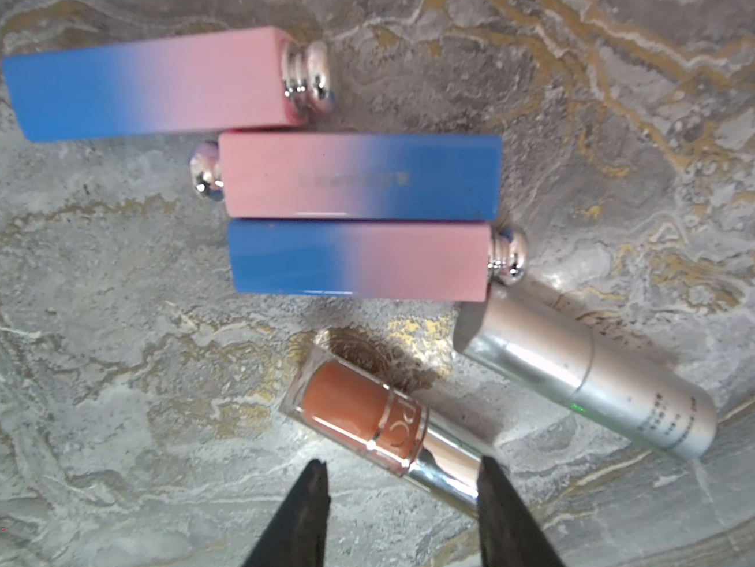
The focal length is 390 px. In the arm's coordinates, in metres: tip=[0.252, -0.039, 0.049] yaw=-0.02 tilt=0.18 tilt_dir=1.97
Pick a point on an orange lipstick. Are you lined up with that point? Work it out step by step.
Orange lipstick: pixel (358, 410)
Going straight down, the gripper lands at: (414, 405)
Error right in the image ≈ -0.016 m
Error up in the image ≈ 0.002 m
Image right, in the arm's axes = (cos(yaw), sin(yaw)) = (cos(-0.02), sin(-0.02)) = (1.000, -0.020)
Image up, in the arm's axes = (-sin(yaw), cos(yaw)) = (0.020, 1.000)
Move = error right × image right + error up × image up = -0.016 × (1.000, -0.020) + 0.002 × (0.020, 1.000) = (-0.016, 0.002) m
New position = tip + move = (0.252, -0.039) + (-0.016, 0.002) = (0.236, -0.037) m
Distance to move = √((-0.016)² + 0.002²) = 0.016 m
Lined up (within 0.02 m)? 0.016 < 0.02, so yes
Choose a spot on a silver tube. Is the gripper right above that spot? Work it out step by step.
Silver tube: pixel (592, 375)
Going straight down, the gripper lands at: (414, 405)
Error right in the image ≈ 0.050 m
Error up in the image ≈ 0.018 m
Image right, in the arm's axes = (cos(yaw), sin(yaw)) = (cos(-0.02), sin(-0.02)) = (1.000, -0.020)
Image up, in the arm's axes = (-sin(yaw), cos(yaw)) = (0.020, 1.000)
Move = error right × image right + error up × image up = 0.050 × (1.000, -0.020) + 0.018 × (0.020, 1.000) = (0.050, 0.017) m
New position = tip + move = (0.252, -0.039) + (0.050, 0.017) = (0.302, -0.022) m
Distance to move = √(0.050² + 0.017²) = 0.053 m
Lined up (within 0.02 m)? 0.053 ≥ 0.02, so no
